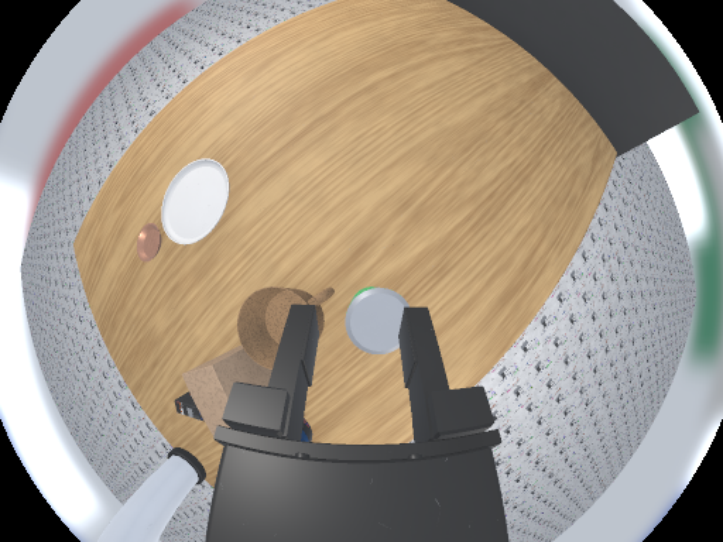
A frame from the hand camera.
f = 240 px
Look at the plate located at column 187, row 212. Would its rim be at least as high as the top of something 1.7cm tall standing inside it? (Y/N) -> N.
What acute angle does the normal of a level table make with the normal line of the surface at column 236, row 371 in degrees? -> 90°.
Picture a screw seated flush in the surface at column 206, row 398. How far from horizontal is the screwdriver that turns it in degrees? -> 90°.
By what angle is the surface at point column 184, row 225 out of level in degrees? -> 0°.
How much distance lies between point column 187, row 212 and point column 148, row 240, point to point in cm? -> 10.3cm.
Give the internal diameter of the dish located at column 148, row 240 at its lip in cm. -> 6.4cm.
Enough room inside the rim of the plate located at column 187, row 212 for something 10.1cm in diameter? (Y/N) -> Y.
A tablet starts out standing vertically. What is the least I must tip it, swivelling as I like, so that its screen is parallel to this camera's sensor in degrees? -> 87°.
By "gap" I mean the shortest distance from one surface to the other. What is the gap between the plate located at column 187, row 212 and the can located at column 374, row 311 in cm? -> 22.6cm.
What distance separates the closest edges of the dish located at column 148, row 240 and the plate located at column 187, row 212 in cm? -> 1.1cm.
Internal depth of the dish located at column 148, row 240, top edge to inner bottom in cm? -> 1.0cm.
